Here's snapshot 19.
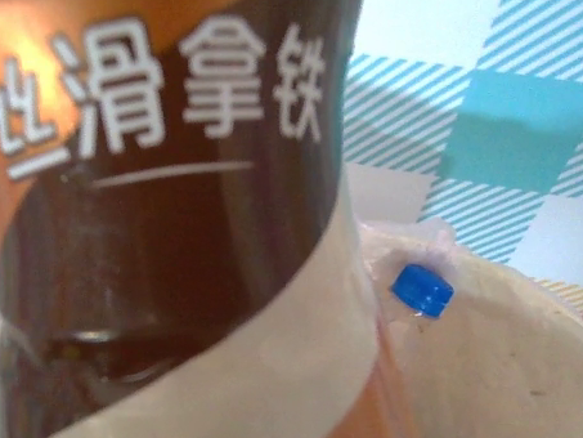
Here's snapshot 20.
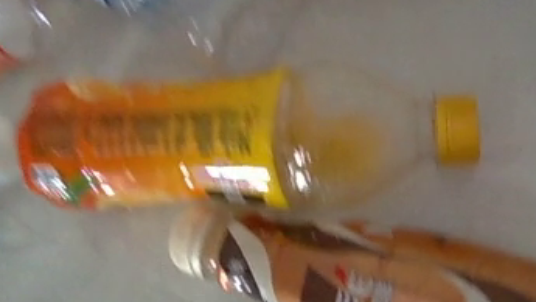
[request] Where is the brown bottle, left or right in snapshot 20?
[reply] right
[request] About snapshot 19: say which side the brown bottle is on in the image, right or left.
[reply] left
